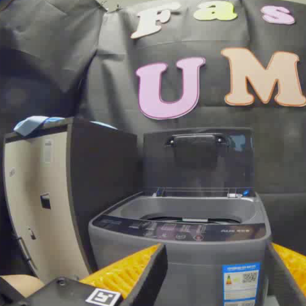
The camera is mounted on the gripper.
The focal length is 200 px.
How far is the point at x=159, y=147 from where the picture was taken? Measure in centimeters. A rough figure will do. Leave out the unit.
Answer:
82
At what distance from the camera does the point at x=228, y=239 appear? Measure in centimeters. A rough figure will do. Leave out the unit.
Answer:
31
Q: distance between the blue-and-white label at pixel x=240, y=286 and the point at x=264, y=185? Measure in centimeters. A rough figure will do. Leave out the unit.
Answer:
50
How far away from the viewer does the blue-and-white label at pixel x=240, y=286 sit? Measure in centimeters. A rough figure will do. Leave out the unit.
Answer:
27
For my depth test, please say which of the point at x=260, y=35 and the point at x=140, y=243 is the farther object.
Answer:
point at x=260, y=35
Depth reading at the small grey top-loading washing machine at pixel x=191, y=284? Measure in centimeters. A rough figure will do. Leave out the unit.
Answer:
30
